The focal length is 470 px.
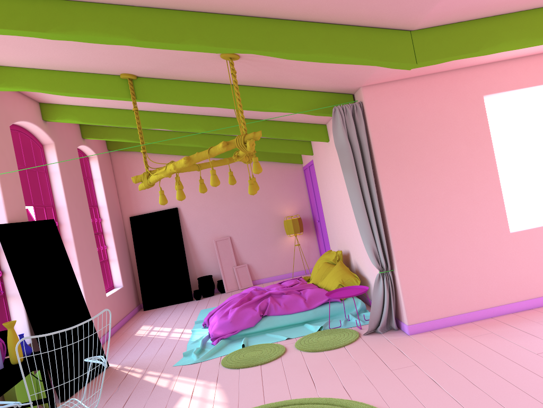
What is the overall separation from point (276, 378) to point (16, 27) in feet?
13.0

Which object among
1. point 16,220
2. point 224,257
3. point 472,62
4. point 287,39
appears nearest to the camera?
point 287,39

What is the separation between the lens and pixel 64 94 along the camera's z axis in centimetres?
565

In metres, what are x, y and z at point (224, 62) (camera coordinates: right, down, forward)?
(-0.49, -1.52, 4.90)

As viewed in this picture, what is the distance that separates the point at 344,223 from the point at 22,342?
5.04 m

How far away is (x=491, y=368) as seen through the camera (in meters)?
4.13

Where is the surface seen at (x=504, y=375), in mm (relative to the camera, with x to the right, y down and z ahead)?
(1958, 1396, 3951)

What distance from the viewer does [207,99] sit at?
18.6ft

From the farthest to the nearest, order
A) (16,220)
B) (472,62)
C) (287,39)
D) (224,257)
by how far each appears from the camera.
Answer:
(224,257) > (16,220) > (472,62) > (287,39)

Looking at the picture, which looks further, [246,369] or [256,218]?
[256,218]

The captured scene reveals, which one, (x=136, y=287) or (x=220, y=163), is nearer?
(x=220, y=163)

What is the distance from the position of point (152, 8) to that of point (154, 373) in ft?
14.2

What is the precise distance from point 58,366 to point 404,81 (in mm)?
5325

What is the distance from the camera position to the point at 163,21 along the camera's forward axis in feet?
12.0

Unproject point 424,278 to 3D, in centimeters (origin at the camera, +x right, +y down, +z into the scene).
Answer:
(178, 80, 548)

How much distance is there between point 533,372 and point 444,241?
1869 millimetres

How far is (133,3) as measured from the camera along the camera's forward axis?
3.61m

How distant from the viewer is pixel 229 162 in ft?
19.3

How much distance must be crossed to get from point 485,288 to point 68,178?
6.75 meters

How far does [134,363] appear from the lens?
6569mm

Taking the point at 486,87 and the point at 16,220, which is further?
the point at 16,220

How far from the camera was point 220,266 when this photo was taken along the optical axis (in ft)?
36.4

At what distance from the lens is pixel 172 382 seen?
5.44m
